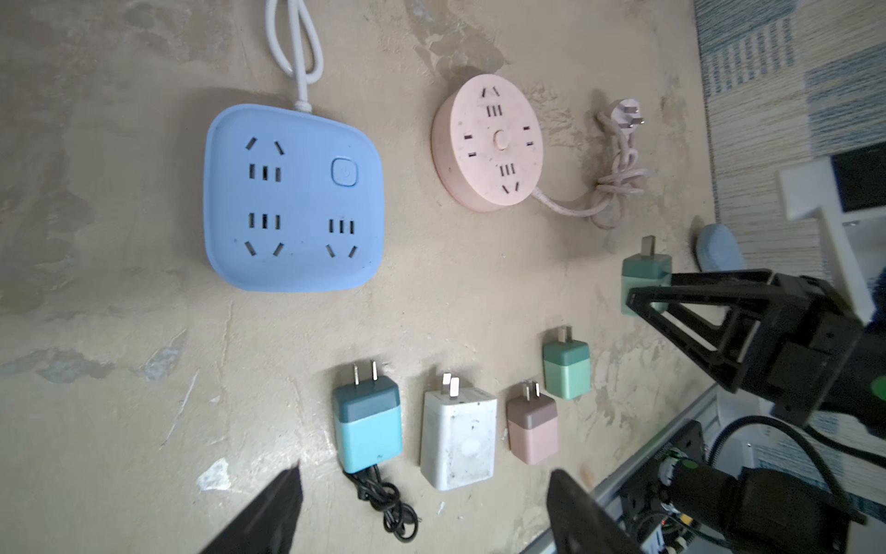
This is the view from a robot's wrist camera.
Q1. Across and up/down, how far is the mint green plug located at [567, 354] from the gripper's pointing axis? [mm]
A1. 135 mm right and 116 mm down

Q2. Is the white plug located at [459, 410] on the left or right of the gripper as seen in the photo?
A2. right

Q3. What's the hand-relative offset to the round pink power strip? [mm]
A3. 48 mm right, 55 mm up and 201 mm forward

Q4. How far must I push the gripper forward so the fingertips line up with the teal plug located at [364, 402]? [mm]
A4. 82 mm

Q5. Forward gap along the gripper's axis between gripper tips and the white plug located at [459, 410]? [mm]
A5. 99 mm

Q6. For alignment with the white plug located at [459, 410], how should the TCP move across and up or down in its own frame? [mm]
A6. 24 mm right and 104 mm down

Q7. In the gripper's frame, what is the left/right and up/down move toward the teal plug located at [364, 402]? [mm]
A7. 41 mm left and 76 mm down

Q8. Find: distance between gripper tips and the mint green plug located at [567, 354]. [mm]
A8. 246 mm

